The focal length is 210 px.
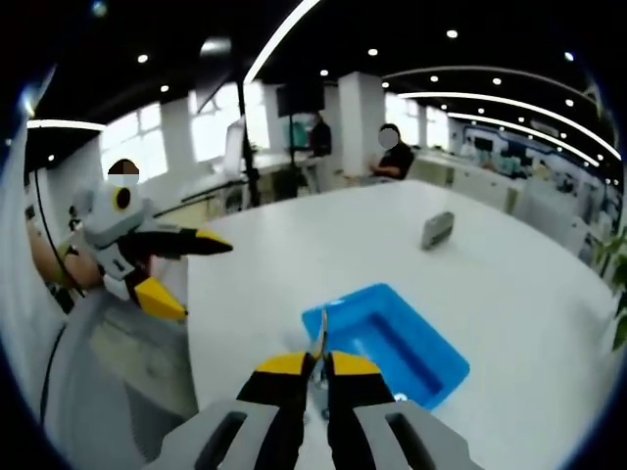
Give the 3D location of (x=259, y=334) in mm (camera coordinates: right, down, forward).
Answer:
(-81, 119, 269)

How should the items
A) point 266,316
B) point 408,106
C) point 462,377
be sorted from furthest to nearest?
1. point 408,106
2. point 266,316
3. point 462,377

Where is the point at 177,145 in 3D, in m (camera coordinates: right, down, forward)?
(-2.576, -1.952, 2.870)

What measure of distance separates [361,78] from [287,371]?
406.2 centimetres

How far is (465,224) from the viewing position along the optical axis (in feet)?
1.77

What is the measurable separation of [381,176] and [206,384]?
216.7cm

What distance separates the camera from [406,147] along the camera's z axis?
1771mm

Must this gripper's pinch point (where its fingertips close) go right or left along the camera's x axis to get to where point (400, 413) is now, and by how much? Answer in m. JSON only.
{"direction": "right", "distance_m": 0.023}

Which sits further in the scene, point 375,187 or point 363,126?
point 363,126

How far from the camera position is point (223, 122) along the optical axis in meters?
3.03

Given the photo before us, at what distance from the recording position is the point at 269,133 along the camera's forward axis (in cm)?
362.2

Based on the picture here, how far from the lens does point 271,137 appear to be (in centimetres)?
367.5

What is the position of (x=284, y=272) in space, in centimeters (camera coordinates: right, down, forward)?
(-6.1, 4.3, 39.3)

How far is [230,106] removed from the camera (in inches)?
114.82

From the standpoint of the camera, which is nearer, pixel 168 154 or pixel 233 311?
pixel 233 311

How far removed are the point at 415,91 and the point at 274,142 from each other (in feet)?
11.80

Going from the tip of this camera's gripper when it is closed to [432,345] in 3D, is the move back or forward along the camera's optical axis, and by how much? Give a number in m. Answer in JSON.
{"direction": "forward", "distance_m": 0.065}

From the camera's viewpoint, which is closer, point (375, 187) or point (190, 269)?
point (190, 269)

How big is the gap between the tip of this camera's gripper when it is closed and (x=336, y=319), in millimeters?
135

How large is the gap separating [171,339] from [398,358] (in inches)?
12.48

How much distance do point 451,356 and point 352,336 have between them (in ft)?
0.43

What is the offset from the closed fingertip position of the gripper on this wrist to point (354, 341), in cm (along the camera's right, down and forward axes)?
(4.5, 5.7, 12.4)

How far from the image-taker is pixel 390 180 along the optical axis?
184.2cm

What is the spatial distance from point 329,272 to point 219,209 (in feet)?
6.83

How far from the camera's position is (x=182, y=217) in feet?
9.80

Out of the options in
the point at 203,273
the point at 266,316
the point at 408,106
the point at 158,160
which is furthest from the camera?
the point at 408,106

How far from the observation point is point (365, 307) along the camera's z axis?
0.27 m
